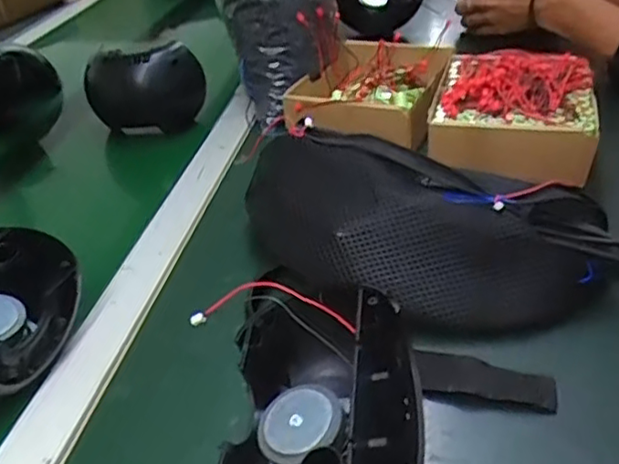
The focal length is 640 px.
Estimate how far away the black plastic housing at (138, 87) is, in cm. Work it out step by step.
Edges: (84, 87), (206, 87)
Actual size ≈ 13.0 cm
Size in pixels = 206 - 84 = 122 px
Distance = focal length × actual size / size in pixels = 640 × 13.0 / 122 = 68.2 cm
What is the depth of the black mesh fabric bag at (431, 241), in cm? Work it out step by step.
Edges: (246, 192), (598, 285)
Actual size ≈ 25.9 cm
Size in pixels = √((598 - 246)² + (285 - 192)²) = 364 px
Distance = focal length × actual size / size in pixels = 640 × 25.9 / 364 = 45.5 cm
